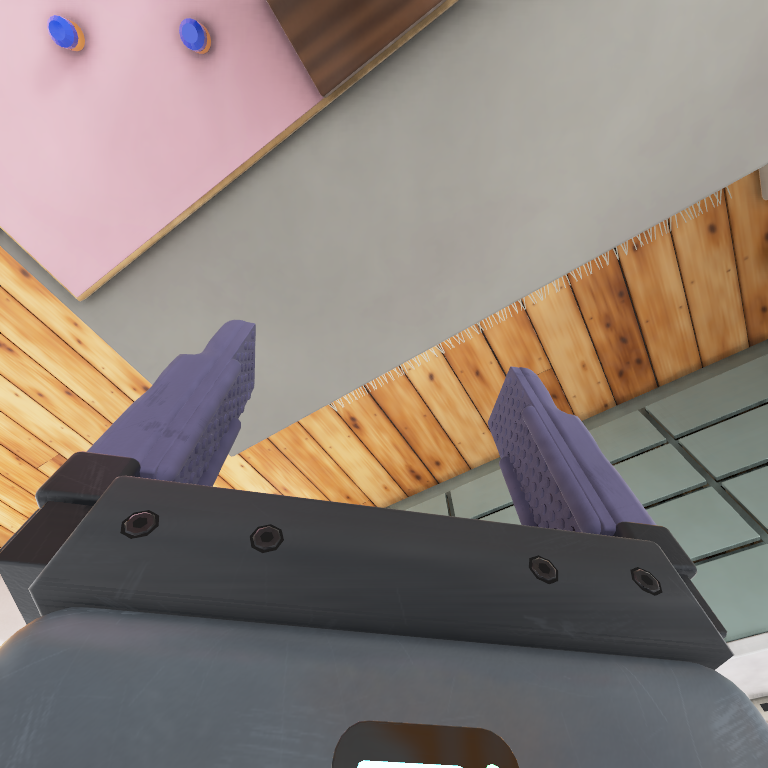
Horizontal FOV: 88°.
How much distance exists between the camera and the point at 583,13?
0.283 meters

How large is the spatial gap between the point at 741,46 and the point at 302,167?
34.2 cm

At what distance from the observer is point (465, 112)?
1.027ft

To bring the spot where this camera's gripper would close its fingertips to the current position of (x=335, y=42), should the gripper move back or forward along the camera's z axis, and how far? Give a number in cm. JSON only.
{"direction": "forward", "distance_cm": 11.6}

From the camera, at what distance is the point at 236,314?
0.399m

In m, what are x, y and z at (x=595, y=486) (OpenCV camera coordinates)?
(0.052, 0.025, 0.098)

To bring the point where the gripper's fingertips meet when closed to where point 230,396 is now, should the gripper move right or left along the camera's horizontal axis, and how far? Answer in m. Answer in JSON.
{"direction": "left", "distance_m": 0.045}

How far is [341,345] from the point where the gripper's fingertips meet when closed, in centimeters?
27.0

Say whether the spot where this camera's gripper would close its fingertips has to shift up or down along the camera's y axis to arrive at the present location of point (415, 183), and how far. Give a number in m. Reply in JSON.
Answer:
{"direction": "up", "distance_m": 0.169}

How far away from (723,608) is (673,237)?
0.961m

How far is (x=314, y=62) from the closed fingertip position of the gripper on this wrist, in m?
0.256

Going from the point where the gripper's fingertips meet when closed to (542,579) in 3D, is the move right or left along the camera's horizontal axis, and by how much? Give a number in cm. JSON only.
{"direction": "right", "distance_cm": 2.6}

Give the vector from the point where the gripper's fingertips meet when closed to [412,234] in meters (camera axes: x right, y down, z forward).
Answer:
(0.027, -0.133, 0.207)

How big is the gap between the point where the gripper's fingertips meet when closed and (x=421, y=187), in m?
0.252

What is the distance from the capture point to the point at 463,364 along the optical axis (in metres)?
1.363

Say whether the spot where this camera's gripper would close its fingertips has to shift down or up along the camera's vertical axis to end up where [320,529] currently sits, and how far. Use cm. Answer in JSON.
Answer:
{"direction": "down", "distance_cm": 2.5}

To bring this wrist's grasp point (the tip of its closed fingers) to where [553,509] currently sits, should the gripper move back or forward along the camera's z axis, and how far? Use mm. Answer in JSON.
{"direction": "back", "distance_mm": 45}

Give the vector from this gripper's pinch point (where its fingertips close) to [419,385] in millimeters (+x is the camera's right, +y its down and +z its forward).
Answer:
(127, 8, 1253)

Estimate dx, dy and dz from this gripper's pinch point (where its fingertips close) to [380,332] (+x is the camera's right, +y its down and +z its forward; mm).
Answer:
(-2, -50, 257)

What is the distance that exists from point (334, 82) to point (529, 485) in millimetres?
303
